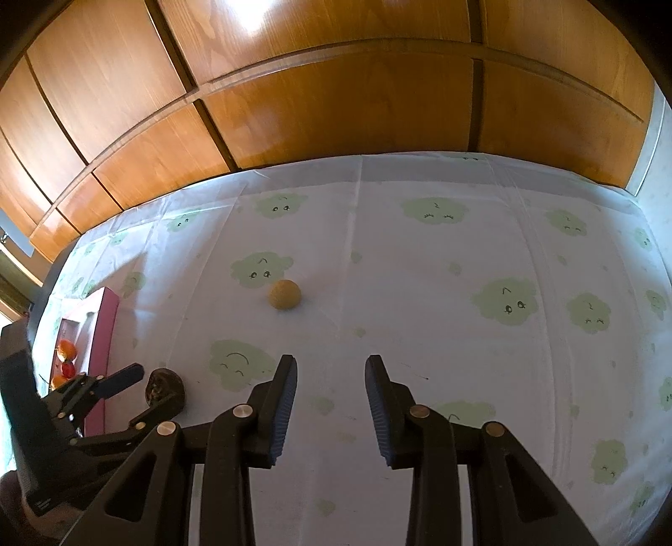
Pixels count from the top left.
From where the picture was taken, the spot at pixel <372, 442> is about 15.5 cm away.
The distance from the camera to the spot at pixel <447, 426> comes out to 6.8 cm.
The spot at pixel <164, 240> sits 31.7 cm from the camera.
